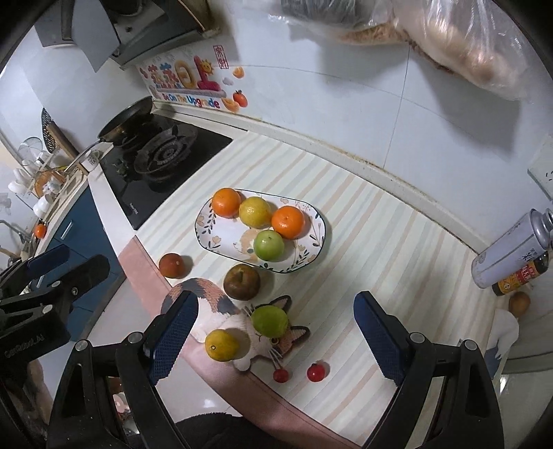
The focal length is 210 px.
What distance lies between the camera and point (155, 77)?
69.2 centimetres

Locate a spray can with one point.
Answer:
(508,249)

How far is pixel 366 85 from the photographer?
0.287 meters

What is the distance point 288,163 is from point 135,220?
0.463 metres

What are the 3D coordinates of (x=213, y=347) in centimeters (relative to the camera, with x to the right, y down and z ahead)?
(-9.8, 17.9, 29.7)

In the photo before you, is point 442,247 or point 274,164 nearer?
point 442,247

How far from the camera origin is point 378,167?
433mm

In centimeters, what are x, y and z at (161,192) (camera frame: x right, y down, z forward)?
(-33.5, -12.5, 55.7)

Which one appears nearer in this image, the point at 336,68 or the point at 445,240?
the point at 336,68

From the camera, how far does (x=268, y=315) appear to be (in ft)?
1.057

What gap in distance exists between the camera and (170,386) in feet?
3.113

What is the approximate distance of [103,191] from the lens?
648mm

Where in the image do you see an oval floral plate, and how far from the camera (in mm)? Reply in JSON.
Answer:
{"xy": [207, 227], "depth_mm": 458}

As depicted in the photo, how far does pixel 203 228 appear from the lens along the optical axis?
45.4 cm

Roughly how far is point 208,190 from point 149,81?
0.884 meters

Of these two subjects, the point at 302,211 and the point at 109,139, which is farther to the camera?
the point at 109,139

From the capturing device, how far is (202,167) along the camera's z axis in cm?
58.0

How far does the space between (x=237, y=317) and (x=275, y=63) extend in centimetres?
53.9

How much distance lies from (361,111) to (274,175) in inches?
10.23
